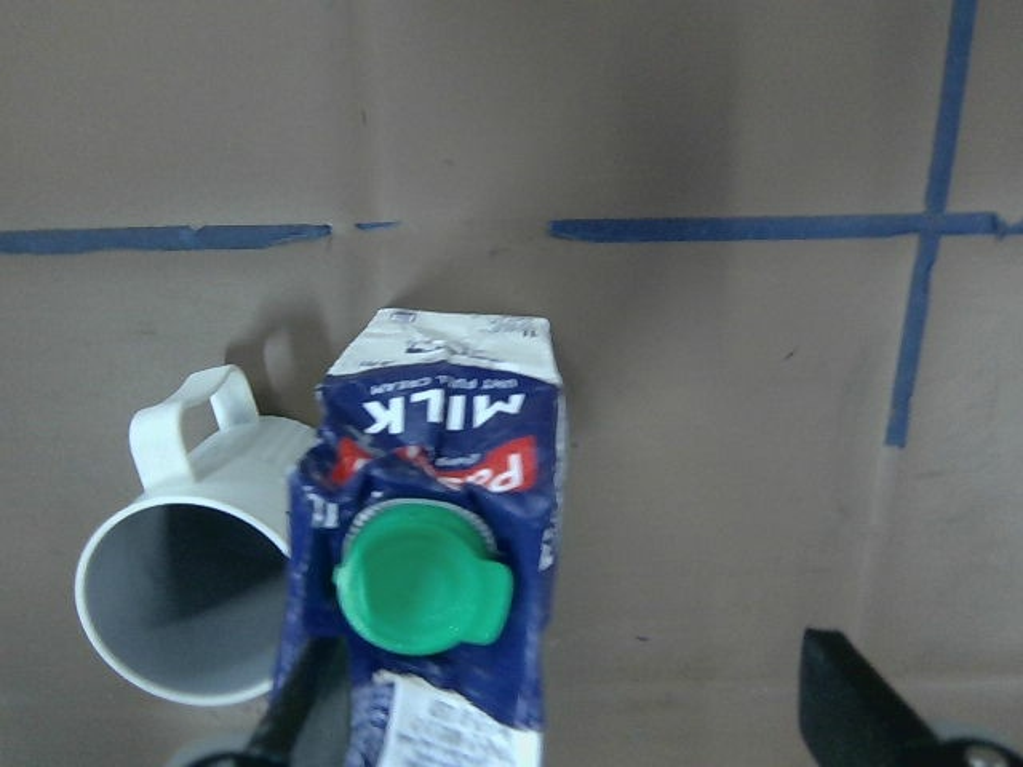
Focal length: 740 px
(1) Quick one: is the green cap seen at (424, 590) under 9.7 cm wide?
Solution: yes
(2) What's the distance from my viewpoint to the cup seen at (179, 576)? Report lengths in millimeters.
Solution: 304 mm, roughly.
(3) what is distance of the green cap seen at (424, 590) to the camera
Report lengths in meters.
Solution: It's 0.170 m away.
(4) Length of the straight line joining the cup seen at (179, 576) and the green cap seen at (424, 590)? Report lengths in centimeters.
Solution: Close to 18.1 cm.
